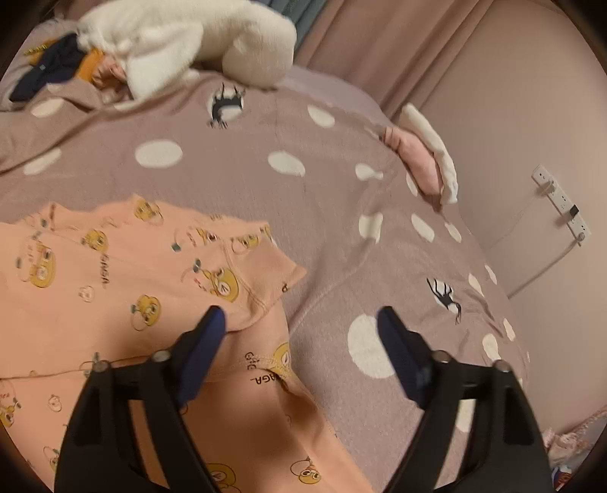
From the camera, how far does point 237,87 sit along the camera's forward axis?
0.352 metres

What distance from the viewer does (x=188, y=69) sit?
269 mm

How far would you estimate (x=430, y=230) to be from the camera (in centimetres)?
45.4

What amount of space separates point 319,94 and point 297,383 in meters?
0.758

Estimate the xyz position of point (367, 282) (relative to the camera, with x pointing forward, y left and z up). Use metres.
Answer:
(0.263, -0.072, -0.039)

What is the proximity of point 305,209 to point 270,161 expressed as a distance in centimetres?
10.5

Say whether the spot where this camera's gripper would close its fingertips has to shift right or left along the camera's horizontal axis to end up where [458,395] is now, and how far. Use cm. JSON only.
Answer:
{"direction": "right", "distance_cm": 4.6}

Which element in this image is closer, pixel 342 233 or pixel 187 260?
pixel 187 260

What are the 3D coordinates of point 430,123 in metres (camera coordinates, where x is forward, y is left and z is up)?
(1.173, -0.795, 0.792)

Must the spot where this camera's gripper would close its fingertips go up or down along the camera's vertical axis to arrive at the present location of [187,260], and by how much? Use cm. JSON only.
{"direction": "up", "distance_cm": 2.5}

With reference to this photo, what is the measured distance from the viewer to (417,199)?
53.4 cm

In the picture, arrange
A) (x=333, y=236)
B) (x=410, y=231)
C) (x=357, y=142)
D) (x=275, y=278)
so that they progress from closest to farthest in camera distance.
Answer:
1. (x=275, y=278)
2. (x=333, y=236)
3. (x=410, y=231)
4. (x=357, y=142)

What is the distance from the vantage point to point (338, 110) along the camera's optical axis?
20.08 inches

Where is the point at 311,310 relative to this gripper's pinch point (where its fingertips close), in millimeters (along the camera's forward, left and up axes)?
(74, -6, -20)

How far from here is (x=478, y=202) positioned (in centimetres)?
87.1

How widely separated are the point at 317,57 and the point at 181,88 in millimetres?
929

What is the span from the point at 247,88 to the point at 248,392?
0.473m

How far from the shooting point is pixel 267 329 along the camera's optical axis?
140mm

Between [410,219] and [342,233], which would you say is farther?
[410,219]

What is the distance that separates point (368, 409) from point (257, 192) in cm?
26.2

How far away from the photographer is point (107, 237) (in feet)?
0.464

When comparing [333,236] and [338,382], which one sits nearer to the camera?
[338,382]

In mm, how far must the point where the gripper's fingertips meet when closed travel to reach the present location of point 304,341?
67

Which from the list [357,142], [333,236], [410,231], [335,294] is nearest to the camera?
[335,294]

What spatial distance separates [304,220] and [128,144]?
10.40 inches

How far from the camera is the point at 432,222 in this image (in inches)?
19.51

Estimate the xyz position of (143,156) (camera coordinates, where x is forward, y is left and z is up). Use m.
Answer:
(0.223, 0.202, 0.115)
